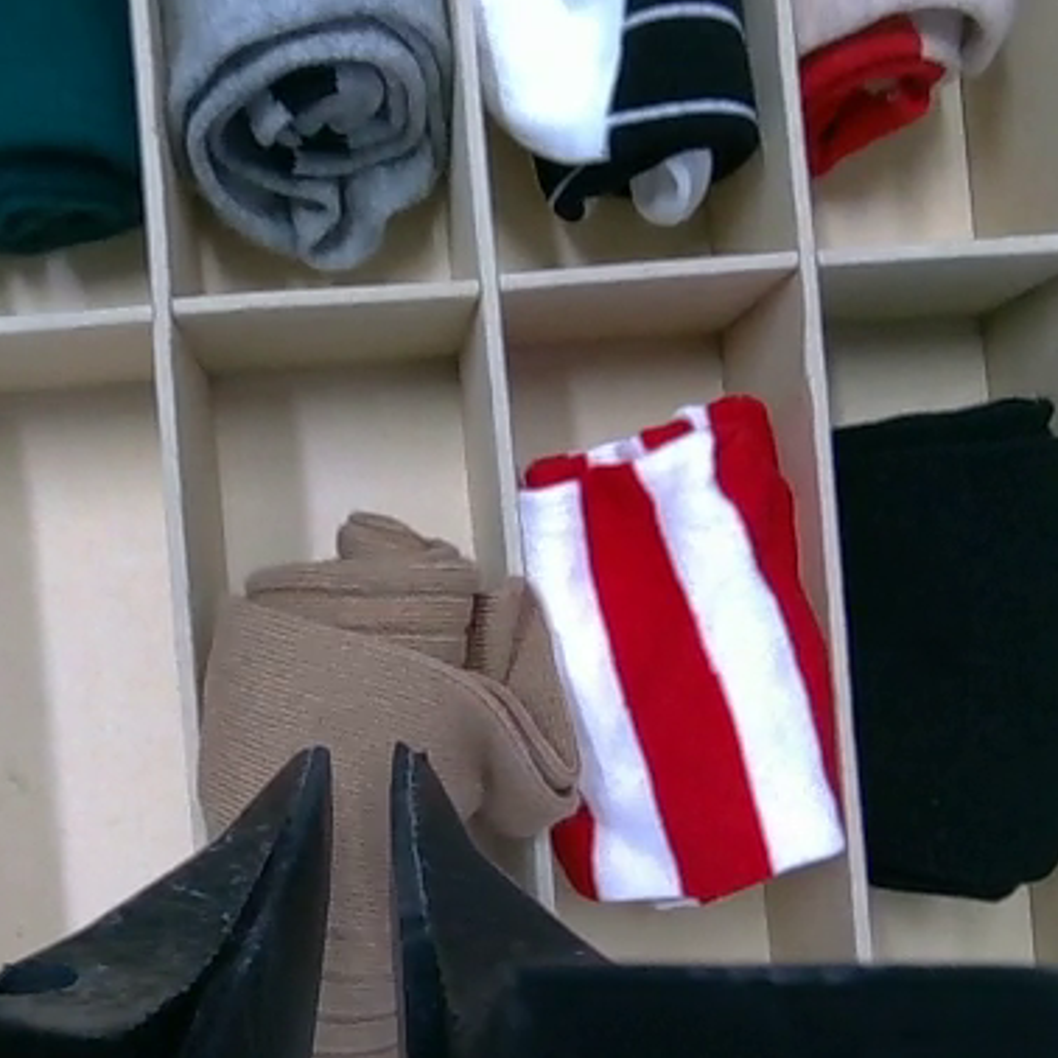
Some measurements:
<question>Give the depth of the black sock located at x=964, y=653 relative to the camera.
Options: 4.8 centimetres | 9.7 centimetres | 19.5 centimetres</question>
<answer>19.5 centimetres</answer>
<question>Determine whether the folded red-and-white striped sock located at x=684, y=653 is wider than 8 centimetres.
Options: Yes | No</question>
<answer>No</answer>
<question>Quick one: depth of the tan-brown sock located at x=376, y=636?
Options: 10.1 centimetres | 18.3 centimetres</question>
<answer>18.3 centimetres</answer>
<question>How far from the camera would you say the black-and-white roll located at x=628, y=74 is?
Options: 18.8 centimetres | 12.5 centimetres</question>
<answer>18.8 centimetres</answer>
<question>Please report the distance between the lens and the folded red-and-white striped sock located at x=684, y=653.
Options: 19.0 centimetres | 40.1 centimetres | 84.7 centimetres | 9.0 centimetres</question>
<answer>19.0 centimetres</answer>
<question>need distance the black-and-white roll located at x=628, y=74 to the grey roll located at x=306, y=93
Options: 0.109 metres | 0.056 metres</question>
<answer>0.056 metres</answer>
